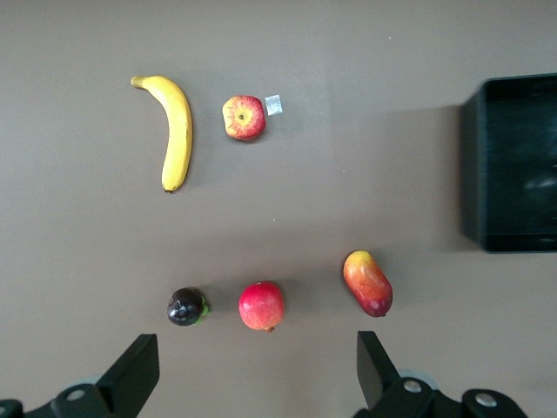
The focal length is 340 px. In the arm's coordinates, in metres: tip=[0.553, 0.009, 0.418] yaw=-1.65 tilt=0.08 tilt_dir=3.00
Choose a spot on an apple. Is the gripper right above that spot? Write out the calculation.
Apple: pixel (242, 111)
Spot straight below the gripper: (276, 207)
Gap right in the picture ≈ -0.046 m
Gap up in the picture ≈ 0.154 m
Picture right, in the arm's axes = (cos(yaw), sin(yaw)) = (cos(-1.65), sin(-1.65)) = (-0.079, -0.997)
Picture up, in the arm's axes = (-sin(yaw), cos(yaw)) = (0.997, -0.079)
Move = gap right · picture right + gap up · picture up = -0.046 · (-0.079, -0.997) + 0.154 · (0.997, -0.079) = (0.157, 0.034) m
Target = tip + move = (0.553, 0.009) + (0.157, 0.034) = (0.710, 0.043) m
Length of the move = √(0.157² + 0.034²) = 0.161 m
Lined up (within 0.02 m)? 0.161 ≥ 0.02, so no
